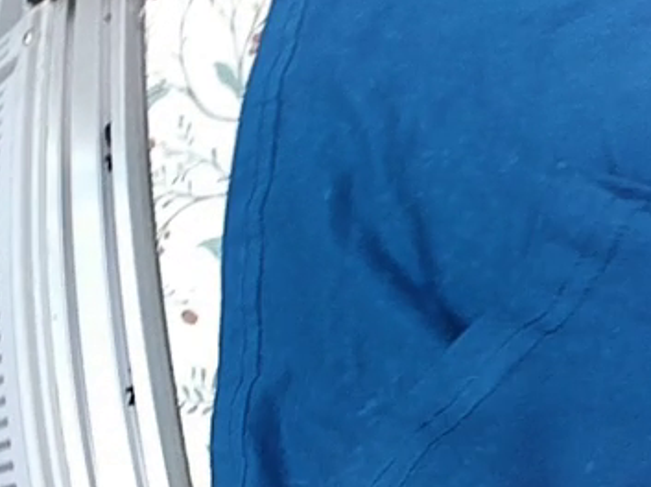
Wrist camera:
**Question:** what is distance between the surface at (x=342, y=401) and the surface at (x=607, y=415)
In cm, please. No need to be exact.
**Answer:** About 8 cm.

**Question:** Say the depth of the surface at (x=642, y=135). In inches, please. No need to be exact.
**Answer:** The surface at (x=642, y=135) sits about 7 in away.

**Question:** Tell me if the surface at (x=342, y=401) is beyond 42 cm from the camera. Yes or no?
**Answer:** No.

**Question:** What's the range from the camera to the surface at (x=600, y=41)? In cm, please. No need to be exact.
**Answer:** Its depth is about 20 cm.

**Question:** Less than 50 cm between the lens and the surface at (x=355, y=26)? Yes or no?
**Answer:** Yes.

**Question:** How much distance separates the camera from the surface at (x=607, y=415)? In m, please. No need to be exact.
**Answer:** That's 0.15 m.

